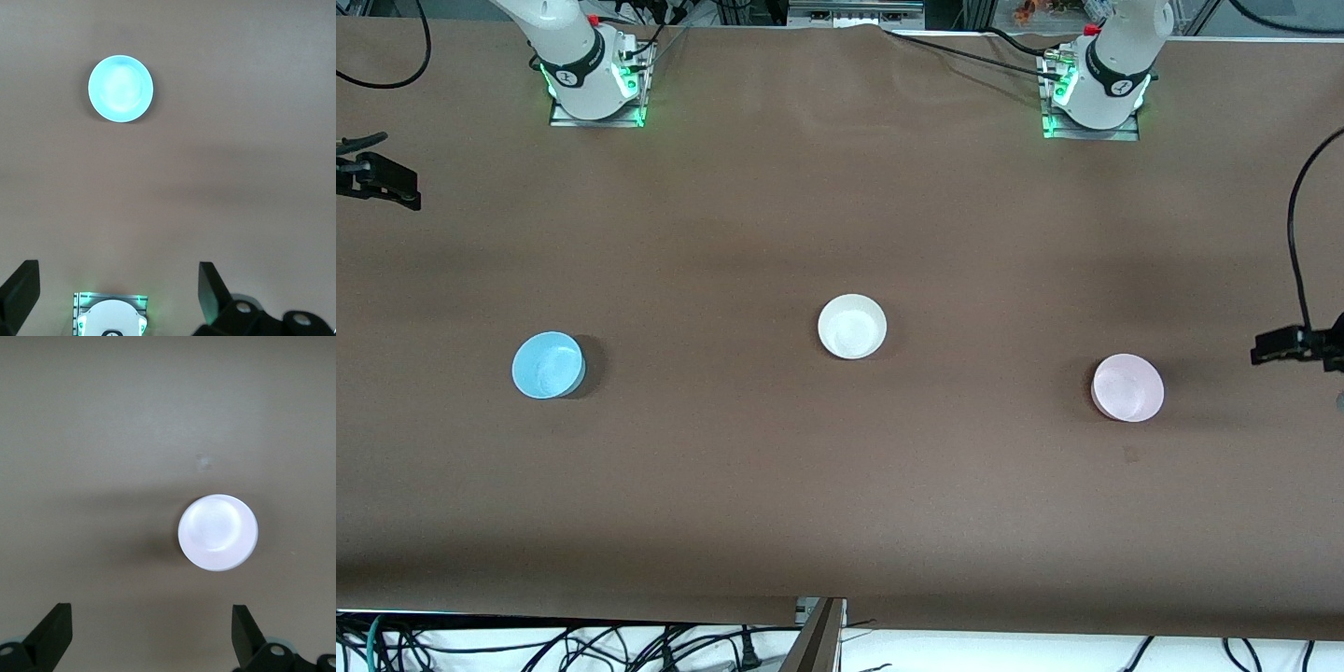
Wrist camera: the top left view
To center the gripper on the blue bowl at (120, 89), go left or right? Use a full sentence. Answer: In this image, the blue bowl at (120, 89) sits on the gripper's left.
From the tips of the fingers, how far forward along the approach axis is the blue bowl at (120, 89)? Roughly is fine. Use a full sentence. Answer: The blue bowl at (120, 89) lies ahead of the gripper tips, along the gripper axis, by 39 centimetres.
